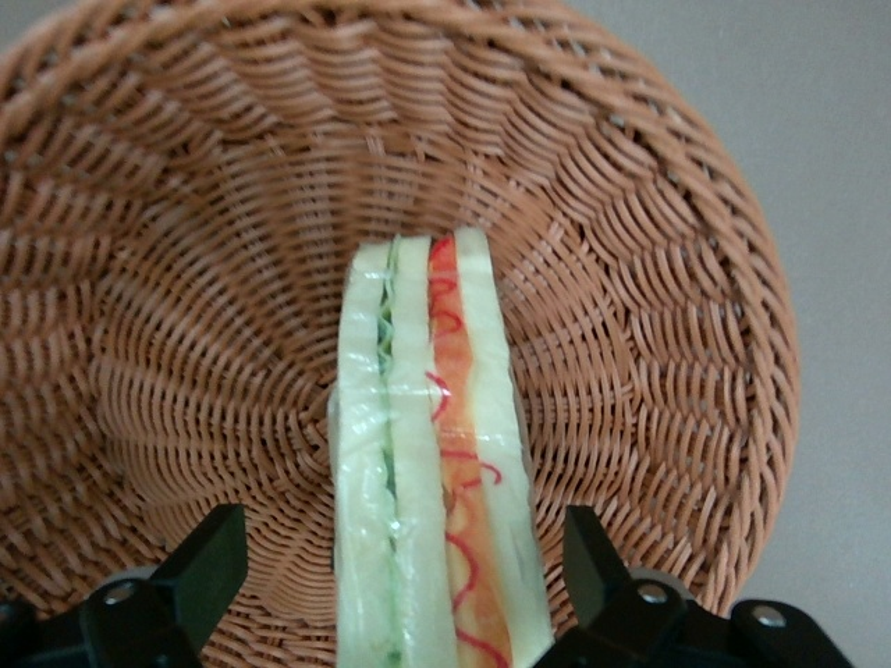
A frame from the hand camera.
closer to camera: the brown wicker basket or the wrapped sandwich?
The wrapped sandwich
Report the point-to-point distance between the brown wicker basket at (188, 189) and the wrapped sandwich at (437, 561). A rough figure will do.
0.15 m
